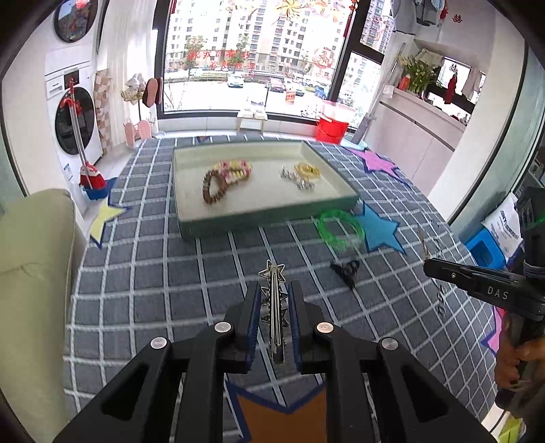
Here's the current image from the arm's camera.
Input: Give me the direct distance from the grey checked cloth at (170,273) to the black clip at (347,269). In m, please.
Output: 0.2 meters
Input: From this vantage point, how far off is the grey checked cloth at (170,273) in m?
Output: 0.2 meters
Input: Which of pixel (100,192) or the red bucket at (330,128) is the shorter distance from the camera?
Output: pixel (100,192)
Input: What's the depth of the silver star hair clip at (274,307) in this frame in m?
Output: 0.1 meters
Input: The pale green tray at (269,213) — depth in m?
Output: 0.3 meters
